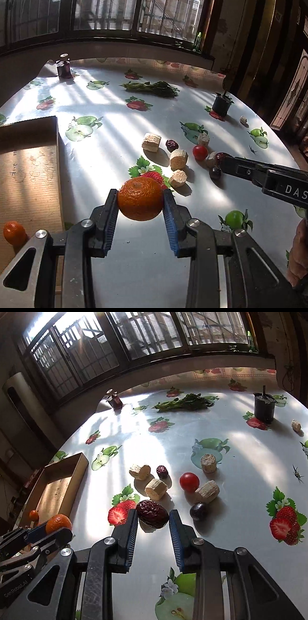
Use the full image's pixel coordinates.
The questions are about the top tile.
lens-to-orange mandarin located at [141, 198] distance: 10.4 centimetres
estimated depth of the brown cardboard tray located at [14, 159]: 22.3 centimetres
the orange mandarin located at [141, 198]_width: 3.3 centimetres
